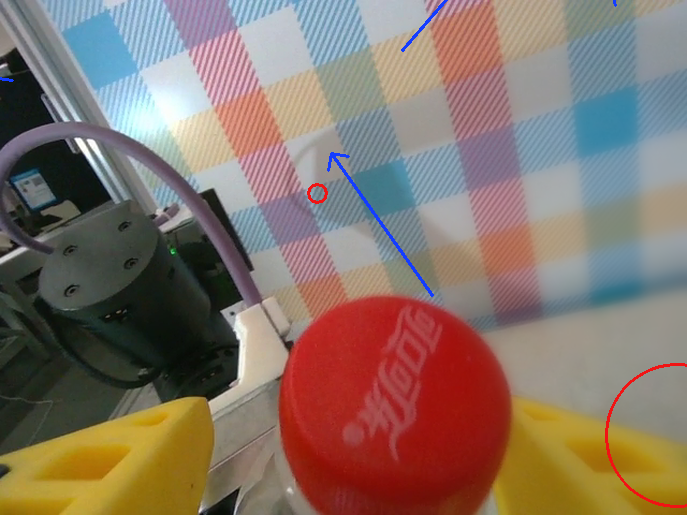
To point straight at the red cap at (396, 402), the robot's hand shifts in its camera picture up.
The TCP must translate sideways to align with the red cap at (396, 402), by 0.006m right.
